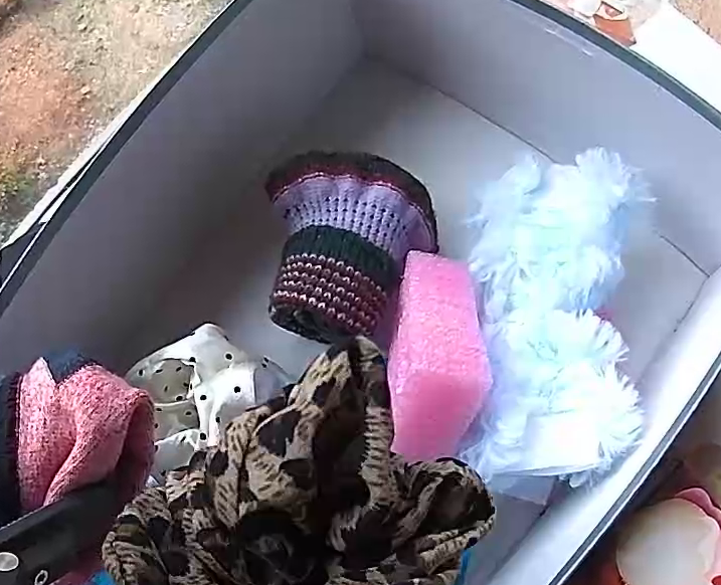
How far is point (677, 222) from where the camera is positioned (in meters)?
0.239

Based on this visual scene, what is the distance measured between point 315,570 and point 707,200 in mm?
202

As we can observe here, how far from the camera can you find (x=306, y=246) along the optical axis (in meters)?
0.233

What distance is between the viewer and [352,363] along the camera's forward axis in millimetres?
98

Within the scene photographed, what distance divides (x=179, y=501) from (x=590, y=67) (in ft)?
0.635

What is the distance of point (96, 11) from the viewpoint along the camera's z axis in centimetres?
157.1

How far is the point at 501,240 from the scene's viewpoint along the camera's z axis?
0.227 m

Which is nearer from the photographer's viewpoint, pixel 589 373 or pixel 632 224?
pixel 589 373

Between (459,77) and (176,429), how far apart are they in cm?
19.6

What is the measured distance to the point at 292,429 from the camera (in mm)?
91

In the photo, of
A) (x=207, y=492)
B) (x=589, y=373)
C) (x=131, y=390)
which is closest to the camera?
(x=207, y=492)

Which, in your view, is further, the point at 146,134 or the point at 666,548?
the point at 146,134

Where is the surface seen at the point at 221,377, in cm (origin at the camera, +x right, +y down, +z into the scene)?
(-5.1, 3.1, 22.1)

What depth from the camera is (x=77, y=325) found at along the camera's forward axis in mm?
243

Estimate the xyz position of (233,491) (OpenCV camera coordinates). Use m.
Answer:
(-0.019, 0.030, 0.088)

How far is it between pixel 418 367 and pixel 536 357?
46 millimetres

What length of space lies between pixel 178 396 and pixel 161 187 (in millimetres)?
85

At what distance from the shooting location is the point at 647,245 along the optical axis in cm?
25.7

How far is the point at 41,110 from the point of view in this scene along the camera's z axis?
152.4cm

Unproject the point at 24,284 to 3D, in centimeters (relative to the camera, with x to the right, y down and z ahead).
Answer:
(-12.1, -0.8, 20.4)

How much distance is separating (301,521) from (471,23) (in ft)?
0.673

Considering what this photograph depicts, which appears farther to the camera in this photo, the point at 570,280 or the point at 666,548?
the point at 570,280

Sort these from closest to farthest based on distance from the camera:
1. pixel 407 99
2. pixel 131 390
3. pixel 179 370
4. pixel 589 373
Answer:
pixel 131 390, pixel 589 373, pixel 179 370, pixel 407 99
